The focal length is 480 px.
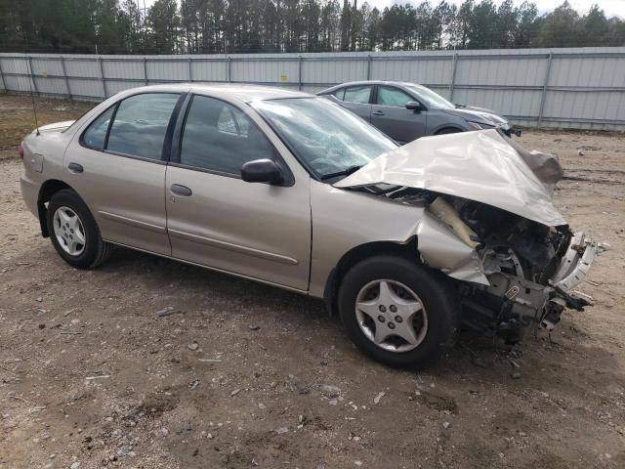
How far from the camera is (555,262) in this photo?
3.03 metres

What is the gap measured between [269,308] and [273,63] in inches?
761

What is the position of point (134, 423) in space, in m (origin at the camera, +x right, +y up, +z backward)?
(-0.94, -0.99, -2.52)

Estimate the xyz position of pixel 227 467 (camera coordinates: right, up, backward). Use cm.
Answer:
(-40, -109, -224)

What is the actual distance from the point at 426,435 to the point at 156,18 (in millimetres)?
60269

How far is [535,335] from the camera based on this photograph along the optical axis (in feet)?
11.1

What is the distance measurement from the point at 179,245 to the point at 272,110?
4.09 feet

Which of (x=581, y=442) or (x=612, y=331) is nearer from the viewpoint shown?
(x=581, y=442)

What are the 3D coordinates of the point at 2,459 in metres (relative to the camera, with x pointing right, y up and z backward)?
(-1.48, -1.07, -2.29)

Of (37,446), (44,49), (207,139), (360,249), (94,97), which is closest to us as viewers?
(37,446)

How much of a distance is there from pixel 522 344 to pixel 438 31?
51.4m

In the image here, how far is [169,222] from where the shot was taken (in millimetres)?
3645

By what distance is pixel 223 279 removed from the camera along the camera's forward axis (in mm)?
4223

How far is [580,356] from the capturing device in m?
3.16

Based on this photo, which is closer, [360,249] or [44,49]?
[360,249]

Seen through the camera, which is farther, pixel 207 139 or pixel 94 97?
pixel 94 97

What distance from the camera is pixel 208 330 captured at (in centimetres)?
342

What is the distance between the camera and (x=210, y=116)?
3.58 m

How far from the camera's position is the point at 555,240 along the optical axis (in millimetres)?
3184

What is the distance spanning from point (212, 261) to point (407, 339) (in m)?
1.56

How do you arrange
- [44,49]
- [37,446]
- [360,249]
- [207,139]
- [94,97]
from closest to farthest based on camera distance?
1. [37,446]
2. [360,249]
3. [207,139]
4. [94,97]
5. [44,49]

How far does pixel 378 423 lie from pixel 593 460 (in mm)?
1031

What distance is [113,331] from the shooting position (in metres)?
3.42
